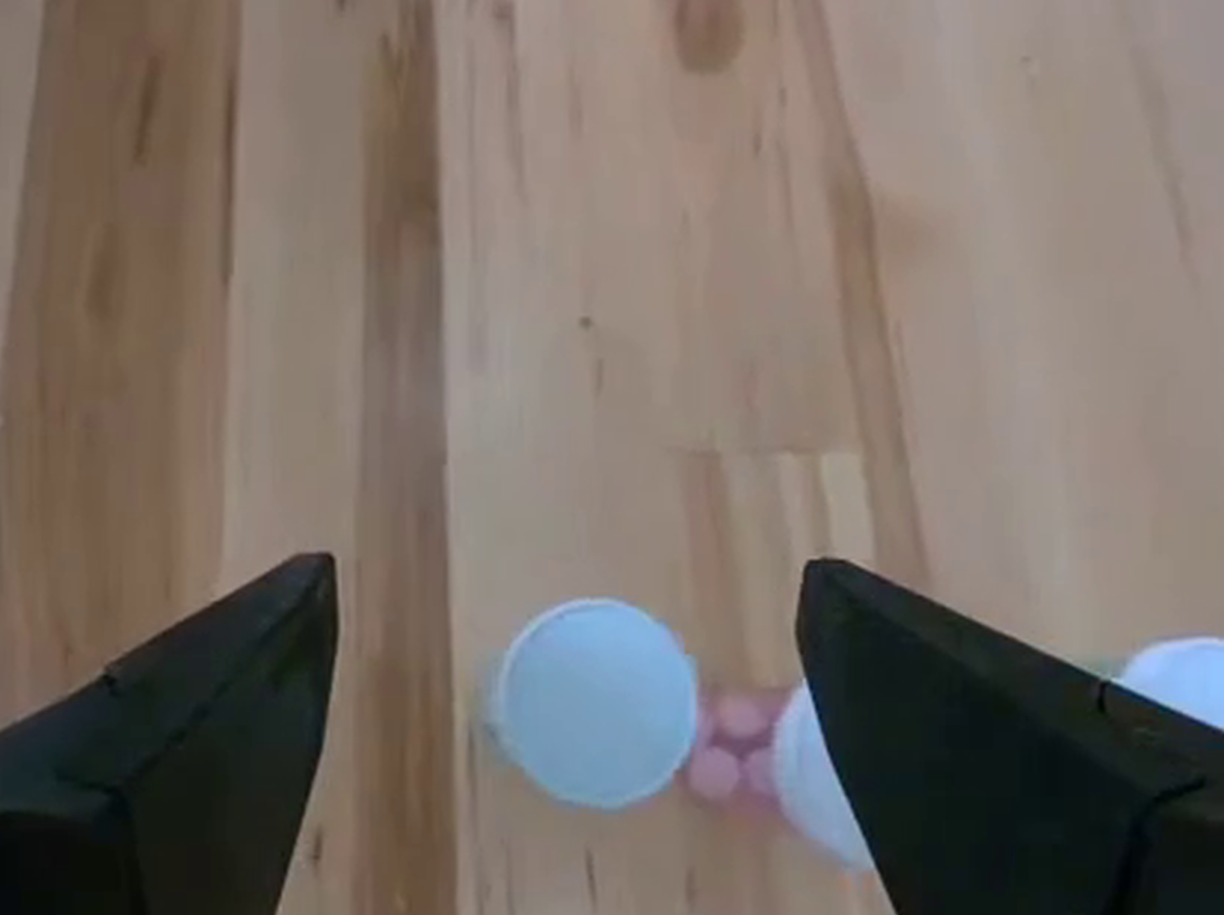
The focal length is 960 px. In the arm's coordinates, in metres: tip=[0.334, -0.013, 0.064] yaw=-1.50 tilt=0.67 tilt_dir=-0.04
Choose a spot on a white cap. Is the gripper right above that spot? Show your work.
White cap: at (591, 712)
Spot straight below the gripper: (566, 623)
Offset right in the picture ≈ 0.003 m
Offset up in the picture ≈ -0.011 m
Picture right, in the arm's axes = (cos(yaw), sin(yaw)) = (cos(-1.50), sin(-1.50)) = (0.071, -0.997)
Picture up, in the arm's axes = (-sin(yaw), cos(yaw)) = (0.997, 0.071)
Move = offset right × picture right + offset up × picture up = 0.003 × (0.071, -0.997) + (-0.011) × (0.997, 0.071) = (-0.011, -0.004) m
New position = tip + move = (0.334, -0.013) + (-0.011, -0.004) = (0.323, -0.017) m
Length of the move = √((-0.011)² + (-0.004)²) = 0.012 m
Lined up (within 0.02 m)? 0.012 < 0.02, so yes
